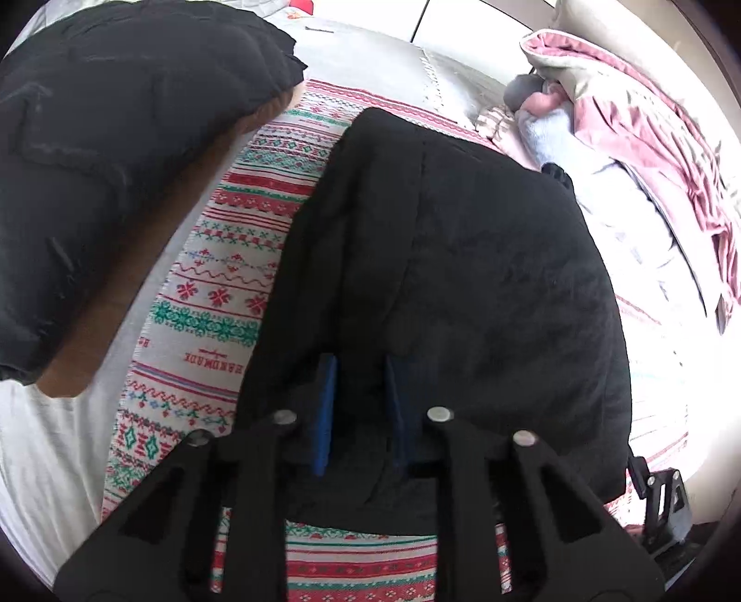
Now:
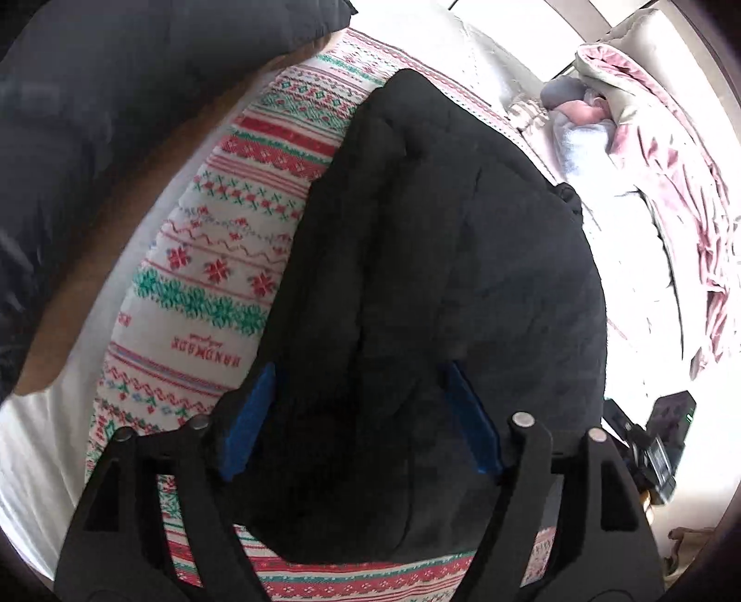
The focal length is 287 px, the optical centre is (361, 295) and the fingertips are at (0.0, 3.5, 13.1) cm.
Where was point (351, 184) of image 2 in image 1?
[323, 213]
